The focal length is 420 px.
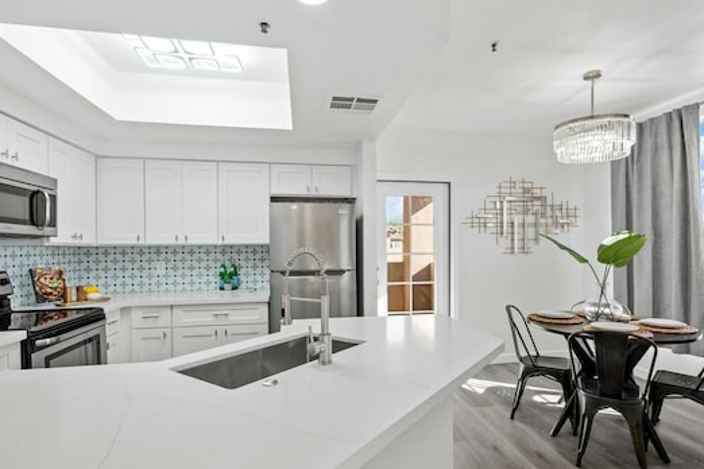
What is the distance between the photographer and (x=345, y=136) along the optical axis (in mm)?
3942

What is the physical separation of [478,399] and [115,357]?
3.05m

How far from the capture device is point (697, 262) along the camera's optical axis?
3.44 meters

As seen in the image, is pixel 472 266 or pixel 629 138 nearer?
pixel 629 138

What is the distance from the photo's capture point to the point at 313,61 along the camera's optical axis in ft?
7.82

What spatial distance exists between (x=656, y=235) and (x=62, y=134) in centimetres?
516

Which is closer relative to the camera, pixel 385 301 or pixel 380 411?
pixel 380 411

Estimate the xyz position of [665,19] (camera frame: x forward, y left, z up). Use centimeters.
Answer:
(244, -183, 125)

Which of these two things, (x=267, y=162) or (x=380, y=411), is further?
(x=267, y=162)

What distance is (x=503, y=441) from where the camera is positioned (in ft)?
8.98

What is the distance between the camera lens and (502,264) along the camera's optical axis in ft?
15.8

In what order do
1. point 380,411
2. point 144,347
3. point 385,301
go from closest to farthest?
point 380,411
point 144,347
point 385,301

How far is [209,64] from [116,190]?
5.25 ft

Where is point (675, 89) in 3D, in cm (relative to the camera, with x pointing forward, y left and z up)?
(354, -275, 123)

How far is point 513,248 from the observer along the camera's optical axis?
15.9 feet

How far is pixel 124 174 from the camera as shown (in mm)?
4073

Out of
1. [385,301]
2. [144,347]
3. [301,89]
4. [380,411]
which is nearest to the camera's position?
[380,411]

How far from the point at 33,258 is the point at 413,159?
3622mm

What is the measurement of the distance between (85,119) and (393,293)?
3.23 meters

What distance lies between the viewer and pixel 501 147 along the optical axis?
489 cm

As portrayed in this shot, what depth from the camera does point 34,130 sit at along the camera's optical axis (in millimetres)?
3162

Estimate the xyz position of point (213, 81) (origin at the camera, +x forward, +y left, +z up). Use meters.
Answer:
(3.62, 1.14, 1.27)

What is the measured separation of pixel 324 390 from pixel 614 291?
14.0ft
